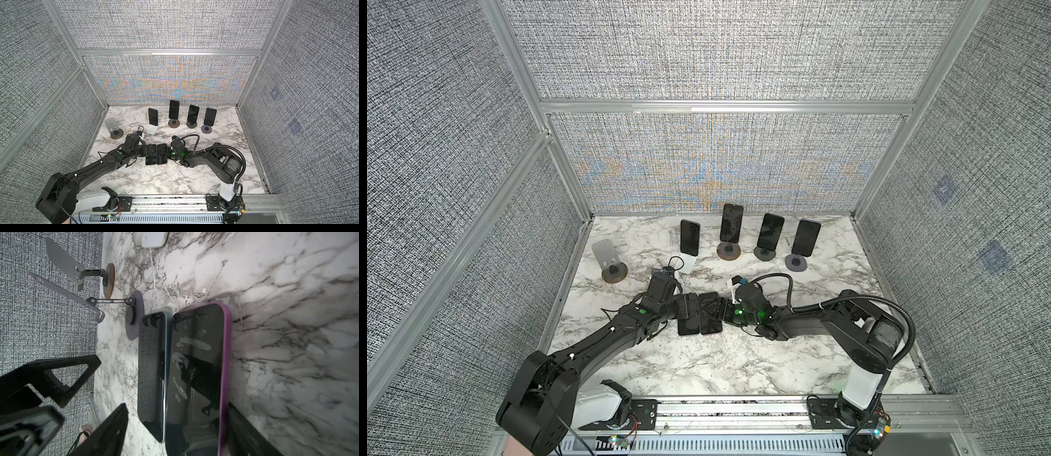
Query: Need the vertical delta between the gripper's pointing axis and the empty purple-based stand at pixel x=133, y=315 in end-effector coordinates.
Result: up 24 mm
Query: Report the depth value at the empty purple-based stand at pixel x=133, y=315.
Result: ~220 mm
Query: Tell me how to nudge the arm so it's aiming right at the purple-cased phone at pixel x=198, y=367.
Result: right 22 mm / up 20 mm
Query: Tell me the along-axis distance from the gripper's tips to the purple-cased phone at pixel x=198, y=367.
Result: ~23 mm
